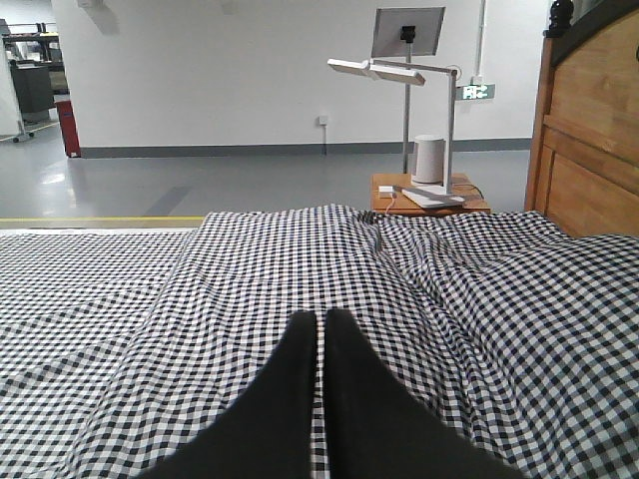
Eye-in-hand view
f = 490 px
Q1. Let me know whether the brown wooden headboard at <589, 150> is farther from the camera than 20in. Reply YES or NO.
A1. YES

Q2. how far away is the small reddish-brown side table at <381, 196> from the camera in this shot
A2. 71.5in or so.

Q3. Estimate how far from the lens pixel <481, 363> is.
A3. Roughly 31.7in.

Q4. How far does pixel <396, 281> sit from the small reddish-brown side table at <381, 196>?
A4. Close to 32.7in.

